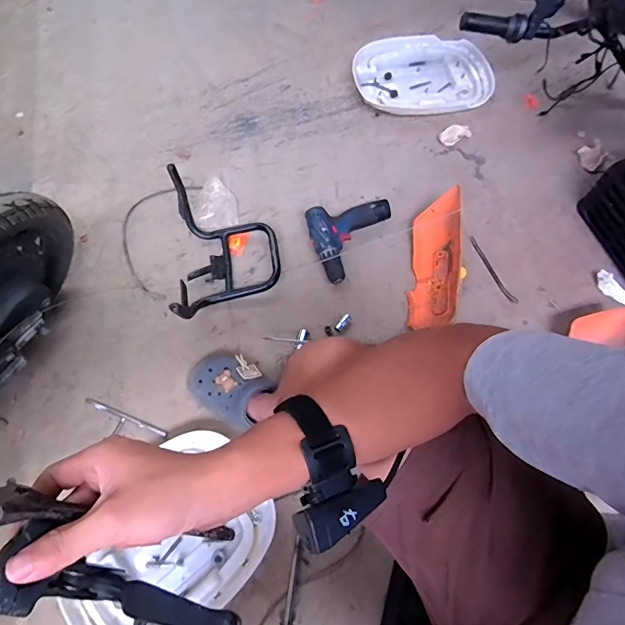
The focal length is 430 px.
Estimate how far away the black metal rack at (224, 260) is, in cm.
88.5
